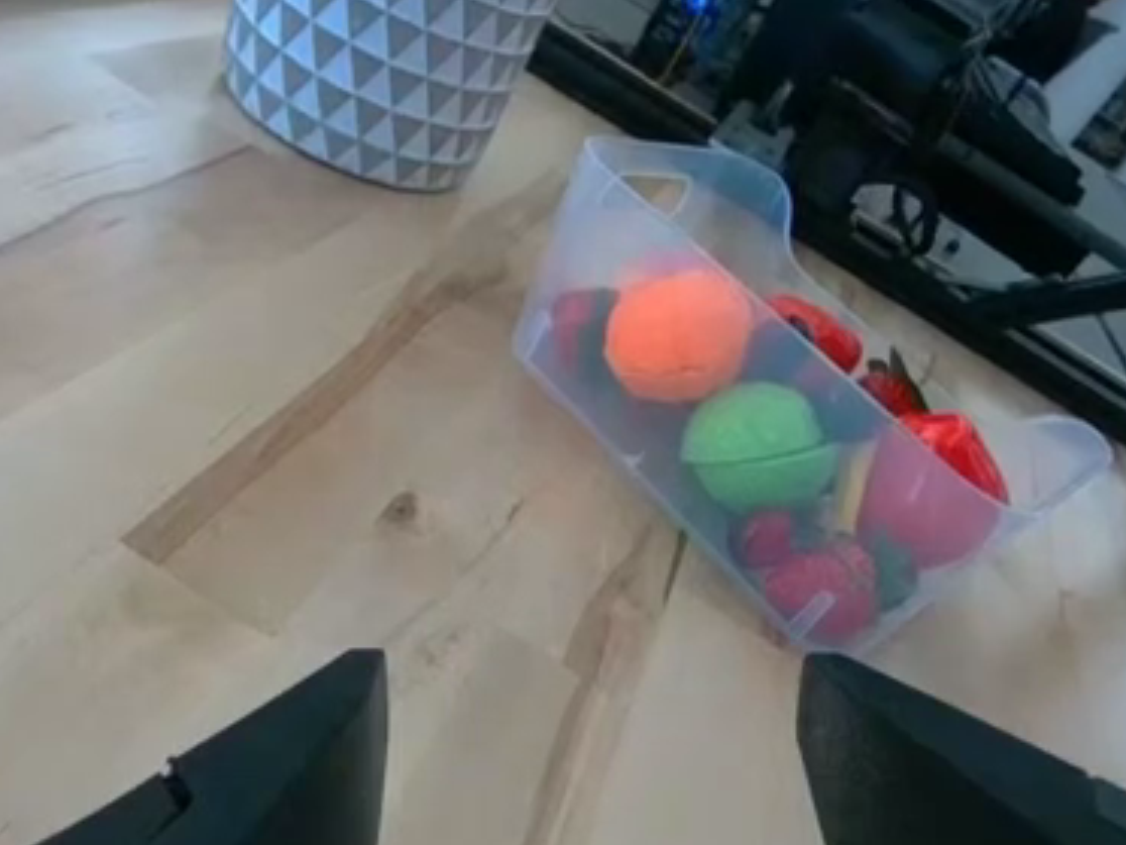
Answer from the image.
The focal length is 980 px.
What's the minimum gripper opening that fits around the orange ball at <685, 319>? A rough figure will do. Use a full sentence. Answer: Edge to edge, the orange ball at <685, 319> spans 46 mm.
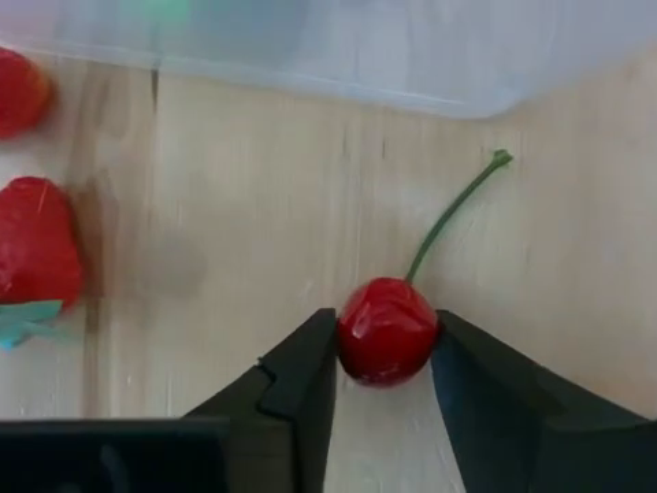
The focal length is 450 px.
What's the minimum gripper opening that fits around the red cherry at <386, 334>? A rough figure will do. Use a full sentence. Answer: Edge to edge, the red cherry at <386, 334> spans 22 mm.
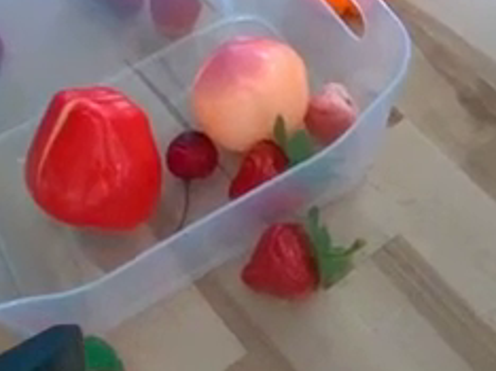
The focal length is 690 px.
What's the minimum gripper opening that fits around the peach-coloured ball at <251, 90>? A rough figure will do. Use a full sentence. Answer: Edge to edge, the peach-coloured ball at <251, 90> spans 55 mm.
